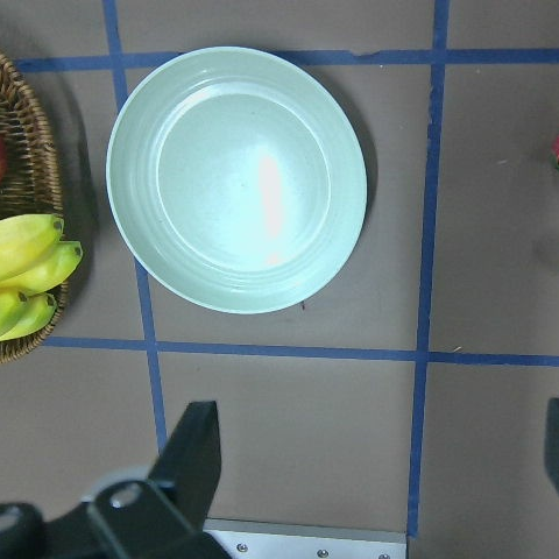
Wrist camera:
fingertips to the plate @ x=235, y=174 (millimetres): 299
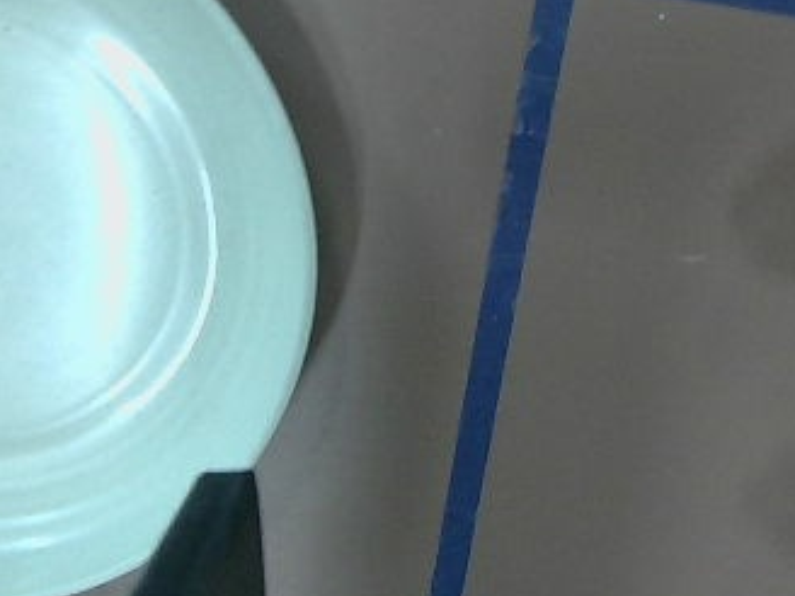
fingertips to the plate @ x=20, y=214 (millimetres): 196
